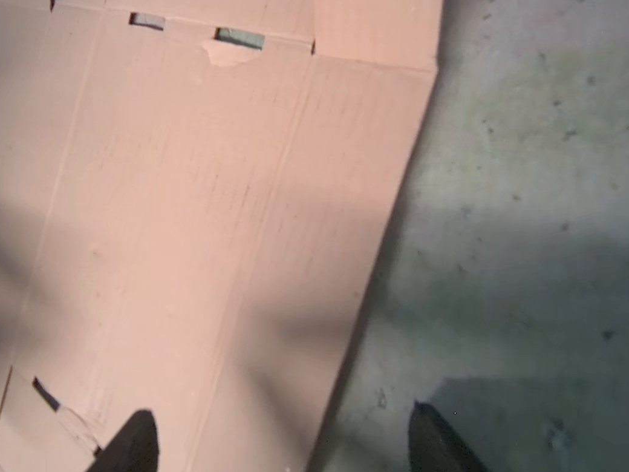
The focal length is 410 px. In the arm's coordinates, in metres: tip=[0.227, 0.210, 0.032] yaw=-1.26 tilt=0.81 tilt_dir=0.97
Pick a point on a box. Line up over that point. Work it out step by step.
Box: at (160, 139)
Going straight down, the gripper lands at: (312, 404)
Error right in the picture ≈ -0.056 m
Error up in the picture ≈ 0.076 m
Picture right, in the arm's axes = (cos(yaw), sin(yaw)) = (cos(-1.26), sin(-1.26)) = (0.306, -0.952)
Picture up, in the arm's axes = (-sin(yaw), cos(yaw)) = (0.952, 0.306)
Move = error right × picture right + error up × picture up = -0.056 × (0.306, -0.952) + 0.076 × (0.952, 0.306) = (0.055, 0.077) m
New position = tip + move = (0.227, 0.210) + (0.055, 0.077) = (0.282, 0.287) m
Length of the move = √(0.055² + 0.077²) = 0.095 m
Lined up already (within 0.02 m)? 0.095 ≥ 0.02, so no
